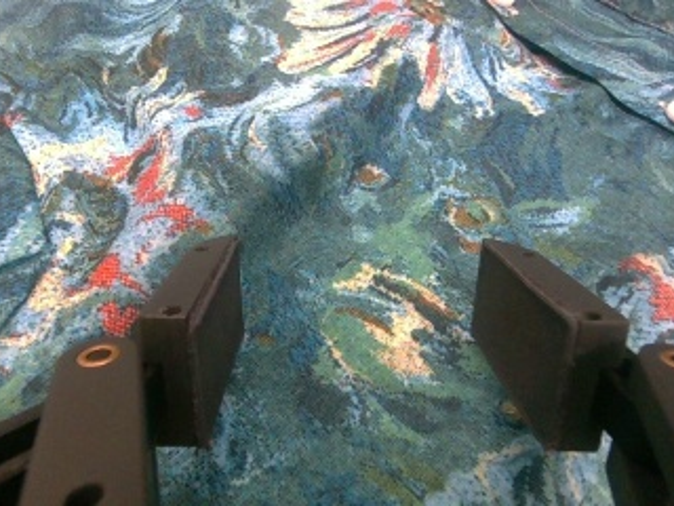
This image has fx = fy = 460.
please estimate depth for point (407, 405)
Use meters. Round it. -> 0.10 meters
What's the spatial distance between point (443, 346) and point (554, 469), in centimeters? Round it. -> 3 centimeters
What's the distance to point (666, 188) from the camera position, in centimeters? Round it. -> 14 centimeters
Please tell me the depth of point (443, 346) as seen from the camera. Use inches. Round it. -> 4 inches
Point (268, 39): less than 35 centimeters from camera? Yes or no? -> Yes
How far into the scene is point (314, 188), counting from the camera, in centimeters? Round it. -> 13 centimeters
